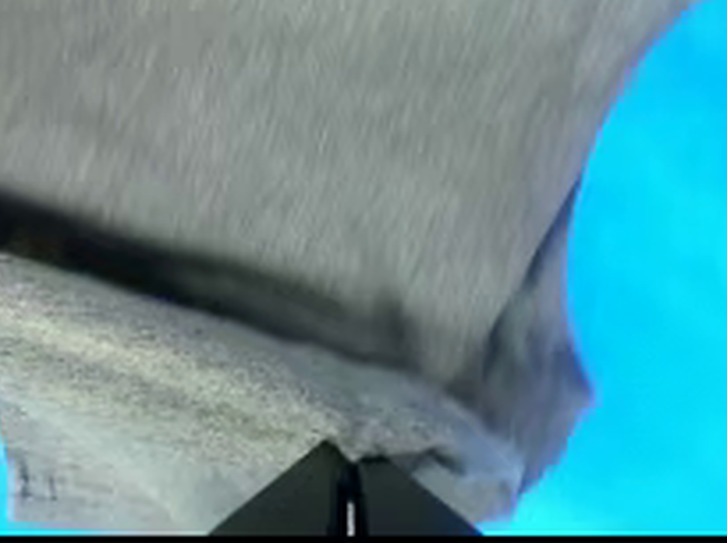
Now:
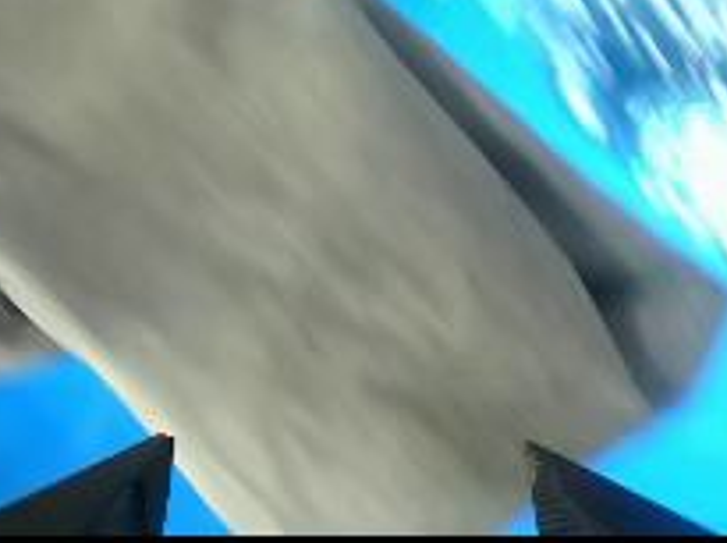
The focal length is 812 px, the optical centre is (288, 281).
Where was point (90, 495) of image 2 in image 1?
on the gripper
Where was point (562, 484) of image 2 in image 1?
on the gripper
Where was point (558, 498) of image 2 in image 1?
on the gripper
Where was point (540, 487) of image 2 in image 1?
on the gripper
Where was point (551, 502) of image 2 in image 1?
on the gripper
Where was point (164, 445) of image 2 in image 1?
on the gripper
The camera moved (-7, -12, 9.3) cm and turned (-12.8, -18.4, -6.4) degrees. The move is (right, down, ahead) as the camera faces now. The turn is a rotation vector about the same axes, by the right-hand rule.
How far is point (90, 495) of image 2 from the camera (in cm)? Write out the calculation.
In image 1: it moves with the camera, so can't triangulate
Depth by eye ≈ 12.9 cm
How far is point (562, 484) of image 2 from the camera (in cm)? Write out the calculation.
In image 1: it moves with the camera, so can't triangulate
Depth by eye ≈ 13.9 cm
